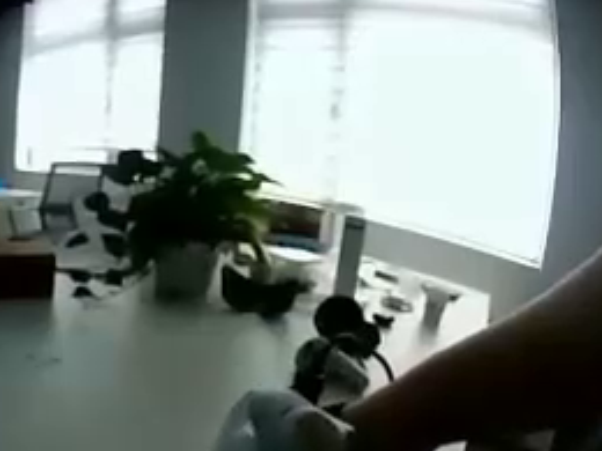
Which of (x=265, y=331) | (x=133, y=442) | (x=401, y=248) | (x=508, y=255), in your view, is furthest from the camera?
(x=401, y=248)

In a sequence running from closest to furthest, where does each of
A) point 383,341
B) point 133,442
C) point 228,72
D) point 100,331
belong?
point 133,442, point 100,331, point 383,341, point 228,72

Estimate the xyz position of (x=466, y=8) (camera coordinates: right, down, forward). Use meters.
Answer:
(1.029, -1.270, 2.516)

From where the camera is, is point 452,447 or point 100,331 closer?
point 452,447

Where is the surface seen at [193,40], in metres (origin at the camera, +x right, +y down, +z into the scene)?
(-0.643, -1.316, 3.225)

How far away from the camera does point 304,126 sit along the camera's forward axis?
9.784 feet

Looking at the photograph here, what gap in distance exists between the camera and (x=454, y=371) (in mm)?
273

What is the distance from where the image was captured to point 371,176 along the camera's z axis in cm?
283.2

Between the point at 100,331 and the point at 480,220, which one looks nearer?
the point at 100,331

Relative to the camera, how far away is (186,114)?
327.8 centimetres

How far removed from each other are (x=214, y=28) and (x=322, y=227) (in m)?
1.762

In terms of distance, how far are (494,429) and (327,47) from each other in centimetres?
288.3

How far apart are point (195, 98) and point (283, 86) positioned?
634 millimetres

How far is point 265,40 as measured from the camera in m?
3.041

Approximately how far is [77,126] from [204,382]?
381.3 cm

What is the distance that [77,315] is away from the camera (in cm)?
83.7

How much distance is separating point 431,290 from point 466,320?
0.162 meters

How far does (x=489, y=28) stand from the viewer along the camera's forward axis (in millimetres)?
2469

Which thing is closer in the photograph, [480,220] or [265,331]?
[265,331]

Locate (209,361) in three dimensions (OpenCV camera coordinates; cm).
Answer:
(-14.1, 21.3, 73.6)

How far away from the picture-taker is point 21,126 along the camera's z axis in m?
4.204

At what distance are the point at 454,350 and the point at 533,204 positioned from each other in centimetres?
247.1

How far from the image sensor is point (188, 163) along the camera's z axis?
1095mm
